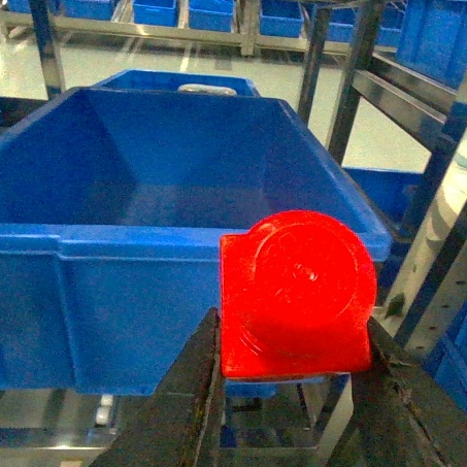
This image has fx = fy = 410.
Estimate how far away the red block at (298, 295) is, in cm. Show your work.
True size ≈ 3.3 cm
Edges: (298, 211), (298, 377)
Apparent size = 377 - 211 = 166 px
Depth = focal length × true size / apparent size = 410 × 3.3 / 166 = 8.2 cm
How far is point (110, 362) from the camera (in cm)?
33.8
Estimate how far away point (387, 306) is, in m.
0.534
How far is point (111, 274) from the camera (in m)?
0.288
